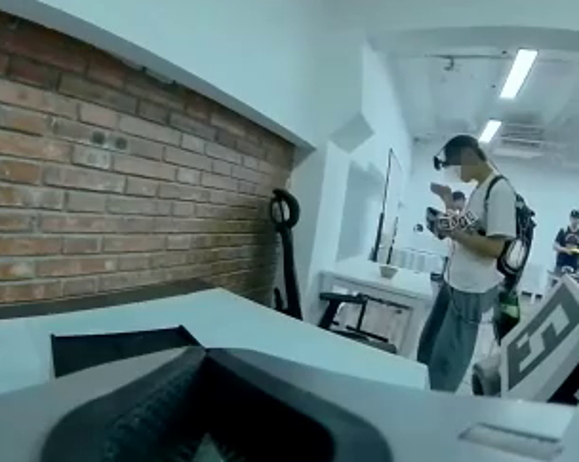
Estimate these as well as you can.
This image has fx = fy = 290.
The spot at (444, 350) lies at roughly 1.56m from the camera.
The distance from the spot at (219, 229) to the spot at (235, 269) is 0.24m.
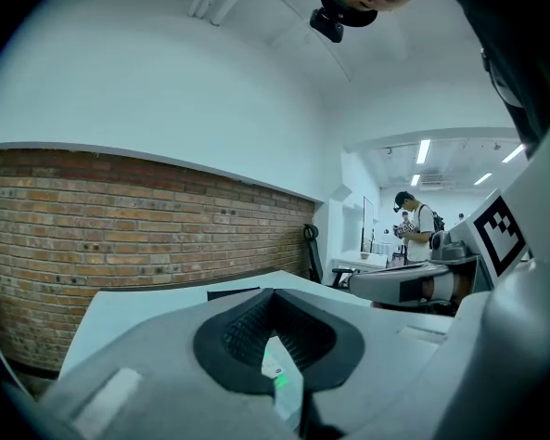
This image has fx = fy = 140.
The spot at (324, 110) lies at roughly 1.63m from the camera.
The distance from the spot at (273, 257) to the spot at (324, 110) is 2.04m.
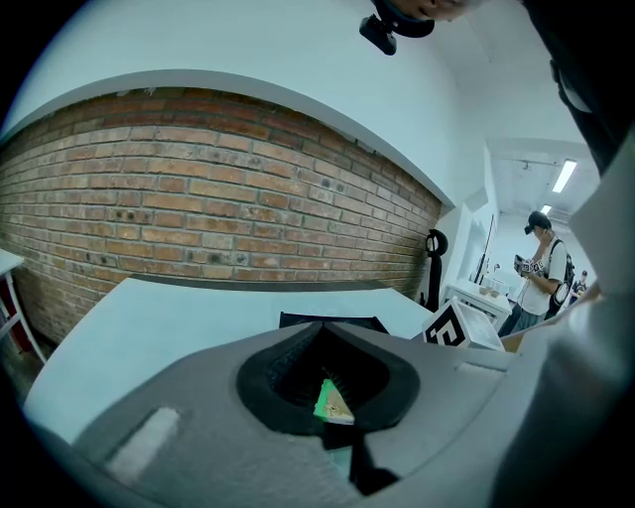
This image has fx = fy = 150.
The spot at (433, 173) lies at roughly 0.69m from the camera.
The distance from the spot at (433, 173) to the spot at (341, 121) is 0.63m.
